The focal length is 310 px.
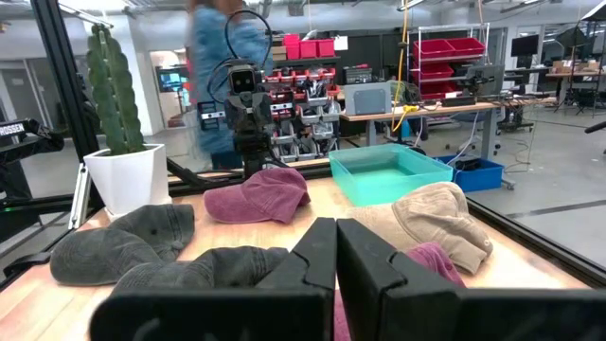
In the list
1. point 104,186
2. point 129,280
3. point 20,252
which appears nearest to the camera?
point 129,280

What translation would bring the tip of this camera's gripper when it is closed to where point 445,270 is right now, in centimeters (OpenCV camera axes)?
(14.1, 8.8, 22.3)

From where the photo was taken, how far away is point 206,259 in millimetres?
358

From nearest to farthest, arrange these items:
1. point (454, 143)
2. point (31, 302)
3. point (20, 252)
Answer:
point (31, 302) → point (20, 252) → point (454, 143)

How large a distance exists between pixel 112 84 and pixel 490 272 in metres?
0.669

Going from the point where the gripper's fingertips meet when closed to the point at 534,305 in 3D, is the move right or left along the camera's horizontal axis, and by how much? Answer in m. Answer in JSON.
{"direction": "right", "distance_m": 0.016}

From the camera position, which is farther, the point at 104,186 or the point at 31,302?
the point at 104,186

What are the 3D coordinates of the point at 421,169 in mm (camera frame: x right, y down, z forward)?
(243, -7, 644)

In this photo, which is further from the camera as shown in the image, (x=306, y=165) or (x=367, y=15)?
(x=367, y=15)

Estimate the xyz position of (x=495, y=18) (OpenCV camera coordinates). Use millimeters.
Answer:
(2597, -2101, 4163)

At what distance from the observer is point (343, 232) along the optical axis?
3.52 inches

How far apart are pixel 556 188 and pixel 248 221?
2.796m

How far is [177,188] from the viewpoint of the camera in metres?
0.727

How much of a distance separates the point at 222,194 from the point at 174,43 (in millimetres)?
4263

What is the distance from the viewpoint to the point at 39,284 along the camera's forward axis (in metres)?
0.429

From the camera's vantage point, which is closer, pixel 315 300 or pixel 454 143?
pixel 315 300

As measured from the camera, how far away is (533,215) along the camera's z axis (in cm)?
204.9

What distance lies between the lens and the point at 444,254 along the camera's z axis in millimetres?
359

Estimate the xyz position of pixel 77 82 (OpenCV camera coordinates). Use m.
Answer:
(-0.477, -0.187, 0.638)

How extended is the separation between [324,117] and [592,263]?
1891 millimetres

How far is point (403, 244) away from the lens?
0.414 metres

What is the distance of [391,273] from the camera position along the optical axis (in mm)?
64

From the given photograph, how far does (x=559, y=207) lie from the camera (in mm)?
2115

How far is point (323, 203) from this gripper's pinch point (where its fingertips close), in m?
0.517

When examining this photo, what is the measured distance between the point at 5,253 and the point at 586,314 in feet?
10.586

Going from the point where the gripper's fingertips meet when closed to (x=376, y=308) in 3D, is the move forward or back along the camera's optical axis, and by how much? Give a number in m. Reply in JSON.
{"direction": "back", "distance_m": 0.045}

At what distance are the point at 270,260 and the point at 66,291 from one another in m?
0.285
